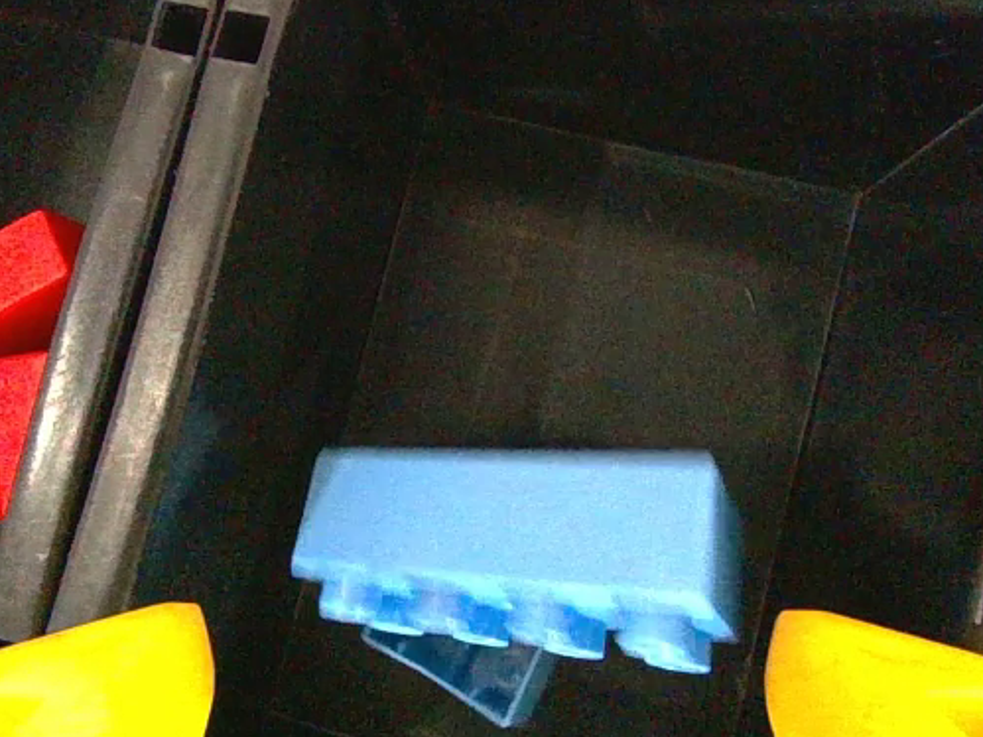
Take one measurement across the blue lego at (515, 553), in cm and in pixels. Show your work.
True size ~ 2.9 cm
Edge pixels: (513, 639), (519, 452)
Apparent size = sqrt((519 - 513)**2 + (639 - 452)**2) = 187 px
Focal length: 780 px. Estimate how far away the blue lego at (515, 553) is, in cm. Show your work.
Distance from the camera = focal length * true size / apparent size = 780 * 2.9 / 187 = 12.1 cm
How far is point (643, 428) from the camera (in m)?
0.169
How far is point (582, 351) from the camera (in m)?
0.172
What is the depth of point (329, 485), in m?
0.134
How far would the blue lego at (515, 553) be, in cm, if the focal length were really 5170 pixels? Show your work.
Distance from the camera = focal length * true size / apparent size = 5170 * 2.9 / 187 = 80.2 cm
